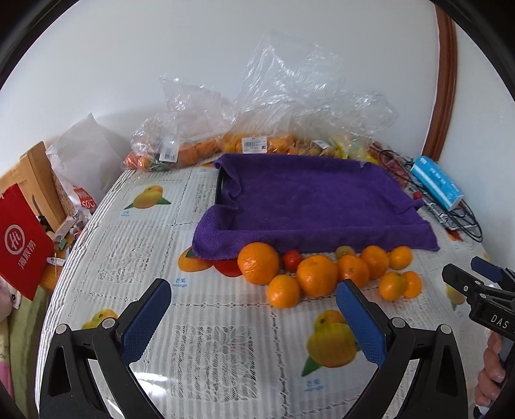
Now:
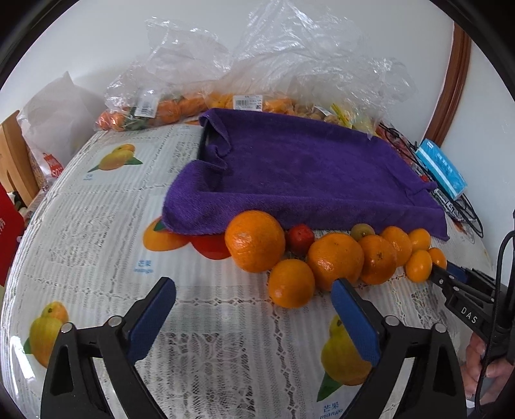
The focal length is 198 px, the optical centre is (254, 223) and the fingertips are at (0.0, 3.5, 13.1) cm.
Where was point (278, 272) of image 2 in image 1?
[273, 284]
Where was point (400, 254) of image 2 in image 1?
[374, 269]
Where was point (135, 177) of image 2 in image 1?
[166, 215]
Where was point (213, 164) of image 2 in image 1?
[228, 206]
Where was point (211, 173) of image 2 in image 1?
[227, 213]
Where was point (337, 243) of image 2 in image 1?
[316, 262]
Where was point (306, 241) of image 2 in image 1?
[296, 262]
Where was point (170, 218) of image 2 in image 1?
[198, 248]
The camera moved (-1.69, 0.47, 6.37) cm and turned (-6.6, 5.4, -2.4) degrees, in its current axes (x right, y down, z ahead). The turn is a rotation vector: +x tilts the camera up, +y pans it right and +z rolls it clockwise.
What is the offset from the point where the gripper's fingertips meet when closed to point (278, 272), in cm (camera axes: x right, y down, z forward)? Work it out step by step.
In image 1: (273, 284)
Lens distortion: small
Without the rotation = (273, 284) rotated by (6.6, -5.4, 2.4) degrees = (252, 260)
Parallax in x = 252 - 278 = -26 px
Pixels from centre = 252 - 254 = -2 px
Depth = (focal length * move right - pixels from centre * move ahead) / parallax = (198 * (-1.69) - (-2) * 6.37) / (-26) = (-334.62 - (-12.74)) / (-26) = -321.88 / (-26) = 12.4 cm
Right of the camera = (x - centre x) * depth / focal length = (278 - 254) * 12.4 / 198 = 1.5 cm
Down from the camera = (y - centre y) * depth / focal length = (272 - 223) * 12.4 / 198 = 3.1 cm
Offset = (right, down, depth) - fingertips = (1.5, 3.1, 12.4) - (0.0, 3.5, 13.1) = (1.5, -0.4, -0.7) cm
Between the fingers? yes
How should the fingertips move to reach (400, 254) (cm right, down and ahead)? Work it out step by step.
In image 1: (374, 269)
Lens distortion: too large to triangulate
Estimated depth ≈ 14.8 cm
Right of the camera ≈ 13.8 cm
Down from the camera ≈ 2.9 cm
Offset = (right, down, depth) - fingertips = (13.8, 2.9, 14.8) - (0.0, 3.5, 13.1) = (13.8, -0.6, 1.7) cm
Between the fingers? no
